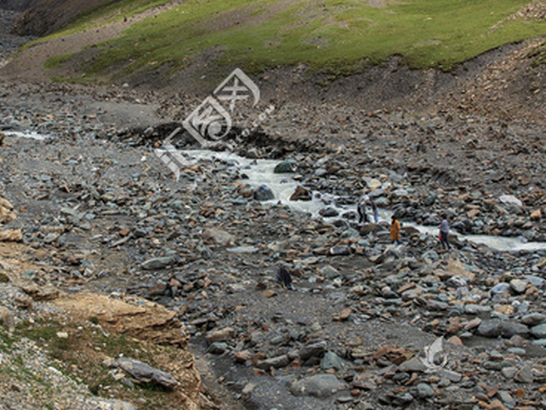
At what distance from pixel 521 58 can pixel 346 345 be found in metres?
39.5

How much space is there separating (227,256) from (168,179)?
38.2 ft

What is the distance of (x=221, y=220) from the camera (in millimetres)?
30592

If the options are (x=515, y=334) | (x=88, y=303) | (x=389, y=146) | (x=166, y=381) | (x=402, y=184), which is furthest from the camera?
(x=389, y=146)

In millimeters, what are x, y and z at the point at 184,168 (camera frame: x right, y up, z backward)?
(-4821, 2021, -39525)

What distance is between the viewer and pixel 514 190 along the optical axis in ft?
106

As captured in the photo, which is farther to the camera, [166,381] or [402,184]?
[402,184]

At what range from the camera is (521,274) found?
2426cm

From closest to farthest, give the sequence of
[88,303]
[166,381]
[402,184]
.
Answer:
[166,381], [88,303], [402,184]

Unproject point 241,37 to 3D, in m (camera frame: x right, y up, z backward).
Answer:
(-3.26, 17.03, -73.16)

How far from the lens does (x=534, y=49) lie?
5380 centimetres

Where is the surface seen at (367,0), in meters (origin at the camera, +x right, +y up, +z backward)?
(9.90, 21.61, -76.54)

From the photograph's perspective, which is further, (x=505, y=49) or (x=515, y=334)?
(x=505, y=49)

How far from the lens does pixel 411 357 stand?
19476 millimetres

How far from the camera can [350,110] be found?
54332 mm

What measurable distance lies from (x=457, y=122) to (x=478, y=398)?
31088mm

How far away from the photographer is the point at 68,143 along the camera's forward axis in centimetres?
4669

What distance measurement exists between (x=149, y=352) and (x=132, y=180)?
72.2 feet

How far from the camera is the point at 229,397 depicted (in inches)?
724

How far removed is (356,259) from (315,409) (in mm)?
8962

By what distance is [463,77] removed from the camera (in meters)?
54.7

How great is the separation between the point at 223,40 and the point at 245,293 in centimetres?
5384

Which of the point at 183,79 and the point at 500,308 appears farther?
the point at 183,79
